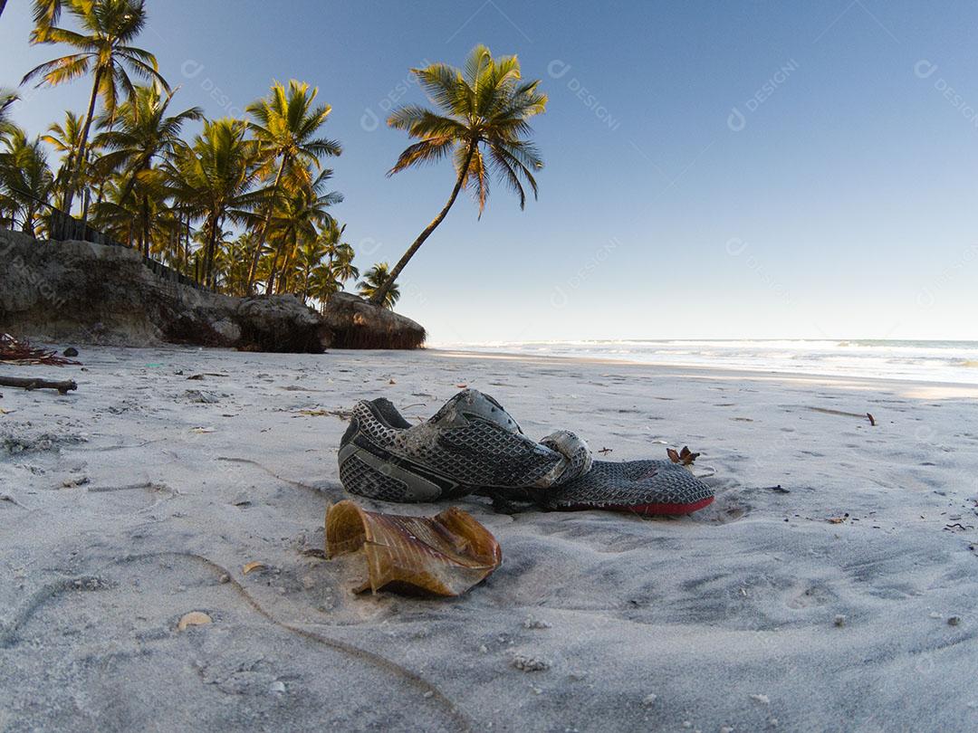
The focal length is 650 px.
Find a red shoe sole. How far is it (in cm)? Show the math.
Position in the image: (651, 509)
Opposite edges: (570, 509), (712, 502)
Size in pixels = √((712 − 570)² + (509 − 502)²) = 142 px
True size ≈ 11.7 cm
Distance from the camera = focal length × true size / size in pixels = 650 × 11.7 / 142 = 53.6 cm
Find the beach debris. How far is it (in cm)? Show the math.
Position in the image: (415, 548)
Opposite edges: (327, 535), (501, 562)
Size in pixels = √((501 − 327)² + (562 − 535)²) = 176 px
True size ≈ 11.0 cm
Distance from the camera = focal length × true size / size in pixels = 650 × 11.0 / 176 = 40.6 cm
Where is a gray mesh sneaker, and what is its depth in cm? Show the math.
Position in the image: (451, 452)
Opposite edges: (340, 452), (589, 453)
Size in pixels = √((589 − 340)² + (453 − 452)²) = 249 px
True size ≈ 20.9 cm
Distance from the camera = focal length × true size / size in pixels = 650 × 20.9 / 249 = 54.6 cm
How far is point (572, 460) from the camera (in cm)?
56.2
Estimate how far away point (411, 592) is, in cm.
38.3
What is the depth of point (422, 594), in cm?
38.2
